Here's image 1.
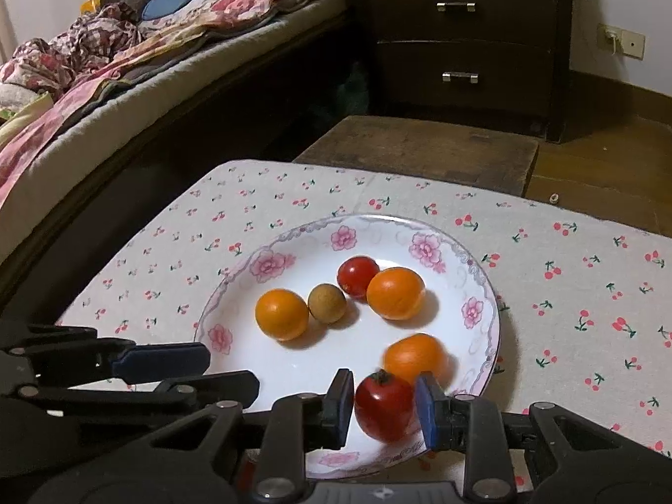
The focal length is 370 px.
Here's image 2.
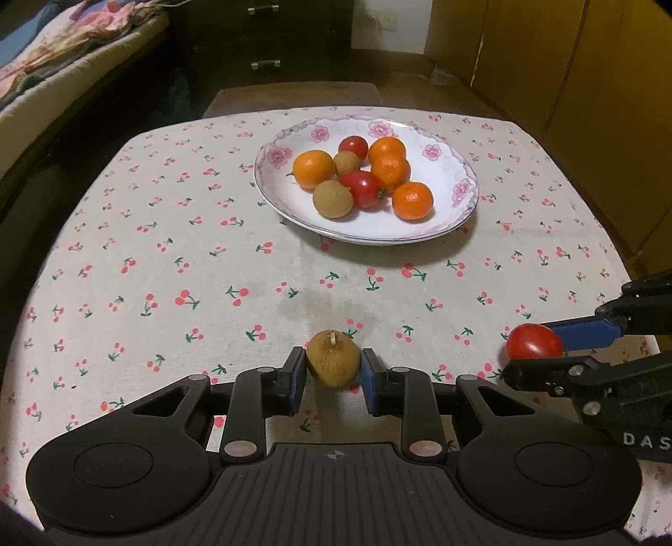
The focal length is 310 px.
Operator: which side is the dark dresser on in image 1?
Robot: right
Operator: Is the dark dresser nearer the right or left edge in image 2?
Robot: left
